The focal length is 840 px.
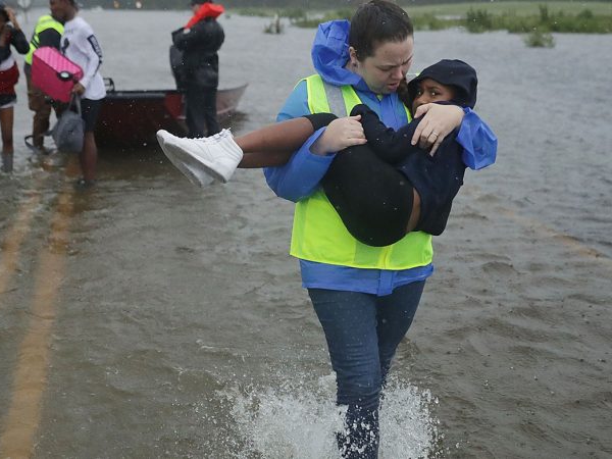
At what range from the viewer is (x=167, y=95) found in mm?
10483

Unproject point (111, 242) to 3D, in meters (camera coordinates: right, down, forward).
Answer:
(-1.60, 0.11, 6.80)

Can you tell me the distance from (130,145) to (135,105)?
0.75 m

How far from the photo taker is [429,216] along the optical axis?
114 inches

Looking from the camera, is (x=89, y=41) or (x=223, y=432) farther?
(x=89, y=41)

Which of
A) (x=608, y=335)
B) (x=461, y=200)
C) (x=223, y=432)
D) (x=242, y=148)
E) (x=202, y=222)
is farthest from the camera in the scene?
(x=461, y=200)

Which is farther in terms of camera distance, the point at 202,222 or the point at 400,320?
the point at 202,222

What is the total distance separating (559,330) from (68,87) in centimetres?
523

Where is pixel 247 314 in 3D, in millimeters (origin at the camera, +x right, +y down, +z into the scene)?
(-379, 548, 5370)

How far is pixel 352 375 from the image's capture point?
120 inches

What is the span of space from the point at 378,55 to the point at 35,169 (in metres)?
7.64

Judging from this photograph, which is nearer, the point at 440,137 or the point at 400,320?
the point at 440,137

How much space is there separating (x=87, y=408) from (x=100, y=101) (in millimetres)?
5357

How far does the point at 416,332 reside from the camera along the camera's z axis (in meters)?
5.22

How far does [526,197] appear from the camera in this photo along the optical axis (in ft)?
30.3

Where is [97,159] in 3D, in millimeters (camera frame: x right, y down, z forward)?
(-2624, -880, 10362)

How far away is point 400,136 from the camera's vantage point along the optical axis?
2752 millimetres

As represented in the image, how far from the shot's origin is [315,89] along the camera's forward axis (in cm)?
297

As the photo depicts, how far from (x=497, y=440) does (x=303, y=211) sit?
1641 mm

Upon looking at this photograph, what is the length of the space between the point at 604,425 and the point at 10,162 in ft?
23.8

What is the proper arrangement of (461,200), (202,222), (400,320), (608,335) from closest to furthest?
(400,320) → (608,335) → (202,222) → (461,200)

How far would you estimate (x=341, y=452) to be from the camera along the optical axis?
3228 mm

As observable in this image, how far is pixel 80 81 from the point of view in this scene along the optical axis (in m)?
8.26
